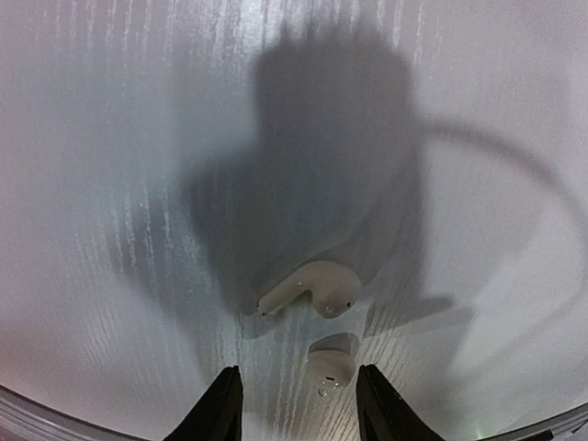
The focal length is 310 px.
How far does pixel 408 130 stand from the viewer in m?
0.076

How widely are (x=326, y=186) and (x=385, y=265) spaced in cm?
3.3

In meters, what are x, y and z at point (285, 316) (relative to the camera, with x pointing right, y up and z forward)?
(-0.003, -0.033, 0.104)

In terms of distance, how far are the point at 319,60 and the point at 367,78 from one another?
0.013 meters

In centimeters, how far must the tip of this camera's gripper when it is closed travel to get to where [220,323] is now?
3.5

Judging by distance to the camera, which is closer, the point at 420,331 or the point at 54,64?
the point at 54,64

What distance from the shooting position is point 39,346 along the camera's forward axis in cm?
12.0

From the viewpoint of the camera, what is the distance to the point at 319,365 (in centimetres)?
10.8

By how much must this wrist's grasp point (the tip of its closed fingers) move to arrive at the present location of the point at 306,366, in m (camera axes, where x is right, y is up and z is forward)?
(0.003, -0.007, 0.024)

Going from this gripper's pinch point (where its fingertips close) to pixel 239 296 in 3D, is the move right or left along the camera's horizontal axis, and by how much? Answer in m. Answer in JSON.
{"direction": "left", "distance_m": 0.020}

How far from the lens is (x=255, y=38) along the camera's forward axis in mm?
65

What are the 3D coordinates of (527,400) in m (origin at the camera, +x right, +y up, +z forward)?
(0.171, -0.133, 0.160)

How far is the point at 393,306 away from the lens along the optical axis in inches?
4.10

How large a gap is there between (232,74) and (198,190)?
32 millimetres

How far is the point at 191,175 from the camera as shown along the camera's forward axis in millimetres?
81

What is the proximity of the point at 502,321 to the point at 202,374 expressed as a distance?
0.134 metres

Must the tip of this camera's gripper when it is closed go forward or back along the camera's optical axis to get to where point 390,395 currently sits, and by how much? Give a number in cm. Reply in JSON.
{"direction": "back", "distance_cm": 2.2}

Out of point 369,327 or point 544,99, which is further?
point 369,327

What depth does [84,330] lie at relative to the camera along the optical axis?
111mm

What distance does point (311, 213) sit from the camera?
87 millimetres

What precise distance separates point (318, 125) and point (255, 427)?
15.8 cm

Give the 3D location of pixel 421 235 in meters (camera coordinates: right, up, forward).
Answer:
(0.039, -0.005, 0.091)

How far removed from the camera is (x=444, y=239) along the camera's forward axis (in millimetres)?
92
